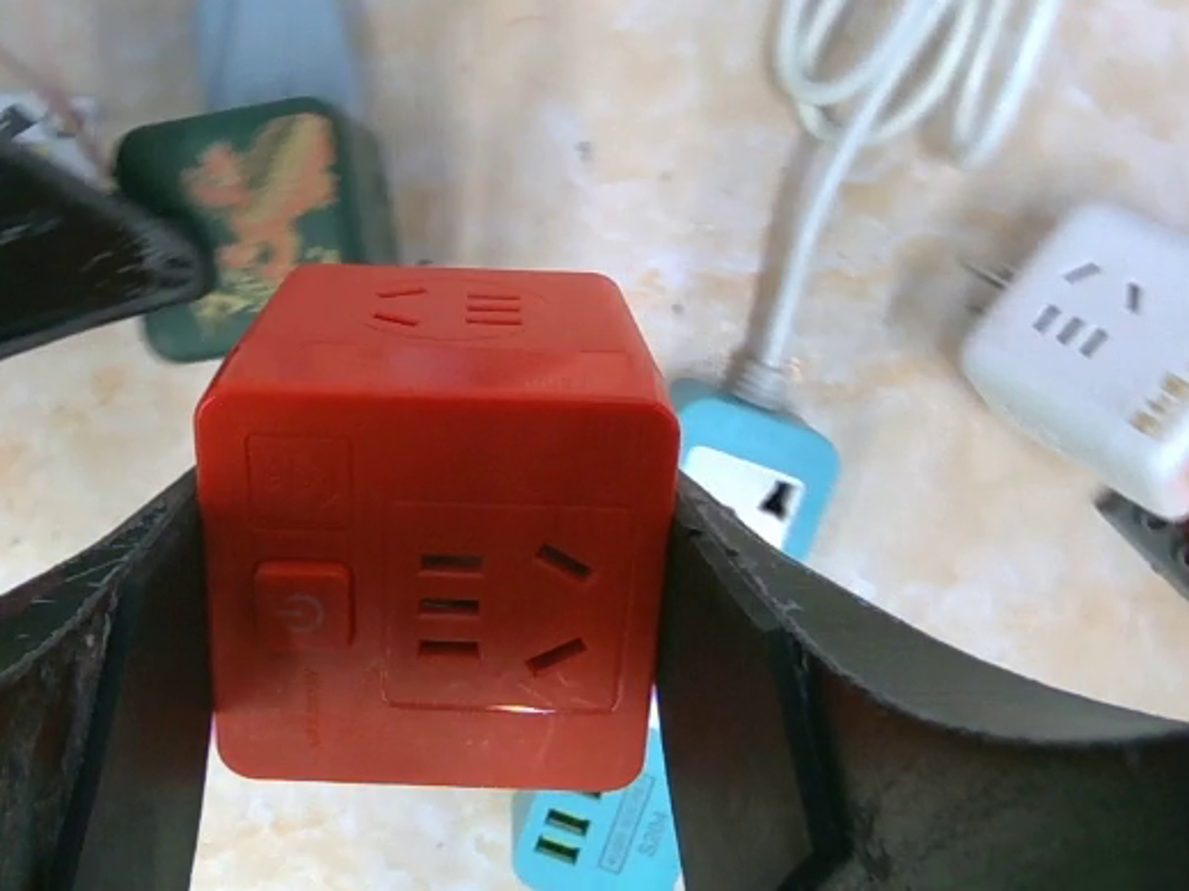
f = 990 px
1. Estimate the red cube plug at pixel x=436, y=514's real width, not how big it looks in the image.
Roughly 2.2 inches.
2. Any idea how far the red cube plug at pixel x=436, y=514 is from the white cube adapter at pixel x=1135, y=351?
Roughly 8.0 inches.
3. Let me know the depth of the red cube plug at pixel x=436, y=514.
Roughly 4.7 inches.
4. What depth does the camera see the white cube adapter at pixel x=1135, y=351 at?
Roughly 9.4 inches.
